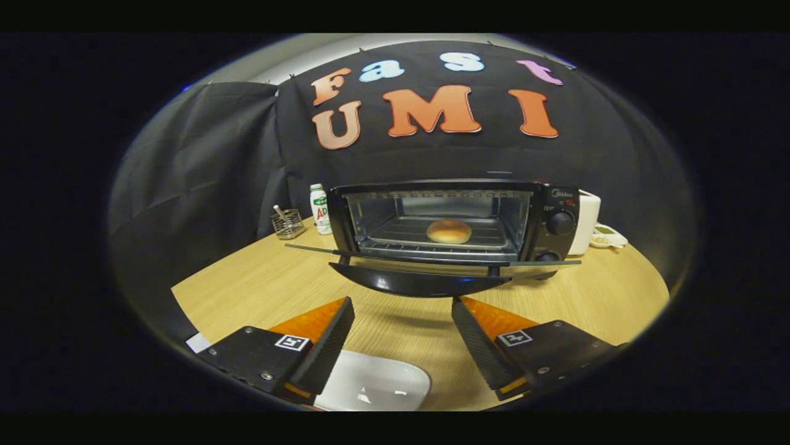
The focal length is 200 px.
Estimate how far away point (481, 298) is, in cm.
26.1
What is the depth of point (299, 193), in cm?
107.8
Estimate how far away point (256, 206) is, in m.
0.913
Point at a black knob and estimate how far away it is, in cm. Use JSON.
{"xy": [560, 224], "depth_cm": 18.5}
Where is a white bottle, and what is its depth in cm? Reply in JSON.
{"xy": [316, 189], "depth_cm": 58.3}
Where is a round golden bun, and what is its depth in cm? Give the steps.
Position in the image: (448, 230)
Edges: (427, 230), (471, 232)
Span in the image = sqrt((471 - 427)**2 + (232 - 230)**2) = 44 px
True span ~ 7.6 cm
Distance from the camera = focal length * true span / span in the image = 200 * 7.6 / 44 = 34.5 cm
